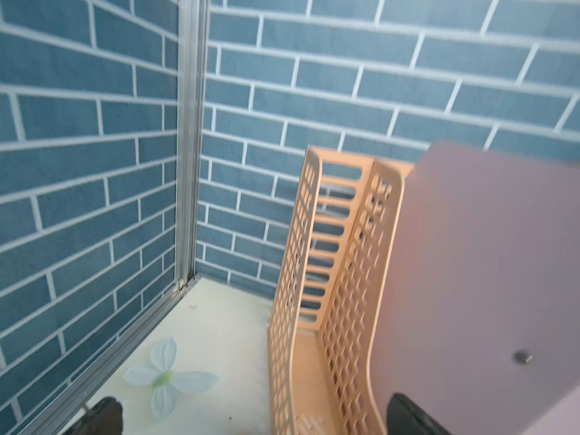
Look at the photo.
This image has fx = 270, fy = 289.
Depth reading at the spot at pixel x=31, y=258?
Answer: About 24.6 centimetres
Given 8 centimetres, is the spot at pixel x=493, y=365 nearer the camera than that? True or false?
Answer: False
Which one's nearer, the spot at pixel x=29, y=236 or the spot at pixel x=553, y=55?
Answer: The spot at pixel x=29, y=236
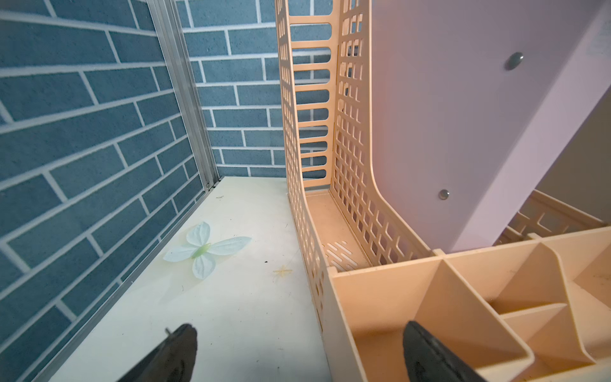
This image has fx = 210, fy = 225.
Depth reading at the spot at pixel x=337, y=18?
Answer: About 26.6 centimetres
Given 4.3 centimetres, is the spot at pixel x=444, y=367 nearer the camera than that? True or false?
Answer: False
Which one's nearer, the spot at pixel x=102, y=301 or the spot at pixel x=273, y=97?
Answer: The spot at pixel x=102, y=301
